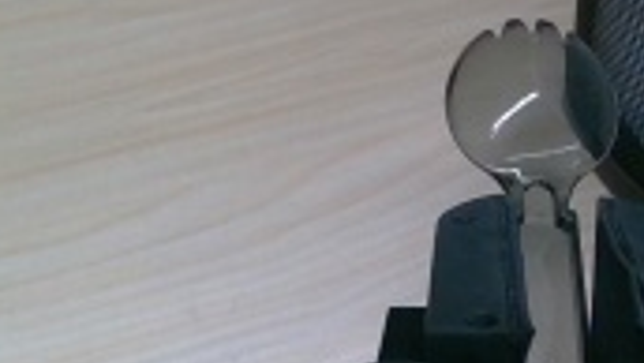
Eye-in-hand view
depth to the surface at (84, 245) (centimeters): 30.6
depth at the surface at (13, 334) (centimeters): 28.4
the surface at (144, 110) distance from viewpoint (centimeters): 34.9
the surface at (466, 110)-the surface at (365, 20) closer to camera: surface at (466, 110)
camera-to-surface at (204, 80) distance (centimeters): 36.0
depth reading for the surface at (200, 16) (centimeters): 38.8
